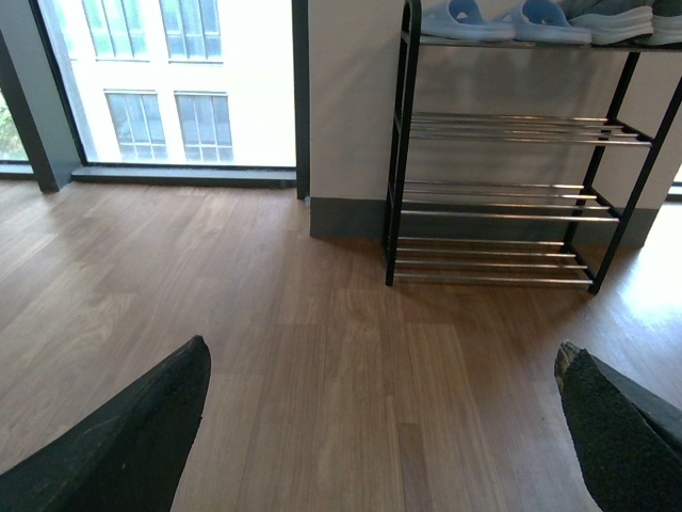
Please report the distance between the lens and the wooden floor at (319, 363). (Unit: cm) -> It's 77.6 cm away.
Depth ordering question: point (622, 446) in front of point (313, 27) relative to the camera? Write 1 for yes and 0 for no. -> 1
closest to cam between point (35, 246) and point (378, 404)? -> The nearer one is point (378, 404).
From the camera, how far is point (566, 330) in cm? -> 85.6 cm, roughly.
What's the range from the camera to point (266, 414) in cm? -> 68.5 cm or so.
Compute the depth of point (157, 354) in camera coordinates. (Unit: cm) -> About 78.9 cm from the camera.
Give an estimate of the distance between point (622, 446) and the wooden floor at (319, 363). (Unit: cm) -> Around 72.0 cm, point to point.
